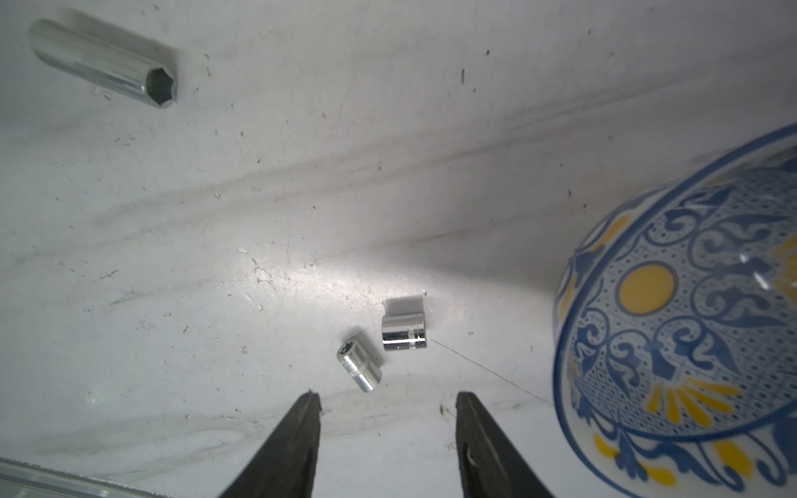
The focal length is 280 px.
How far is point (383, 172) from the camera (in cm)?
12.7
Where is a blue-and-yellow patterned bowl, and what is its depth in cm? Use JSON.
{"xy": [676, 306], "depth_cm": 12.4}
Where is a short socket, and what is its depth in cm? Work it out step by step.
Pixel: (355, 360)
Endpoints: (343, 344), (375, 385)
Size in the image = sqrt((375 - 343)^2 + (385 - 344)^2) = 52 px
Physical size ≈ 2.7 cm
Distance from the camera = focal length * physical size / size in the image = 280 * 2.7 / 52 = 14.5 cm
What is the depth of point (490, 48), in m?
0.11
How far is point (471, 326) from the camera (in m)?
0.14
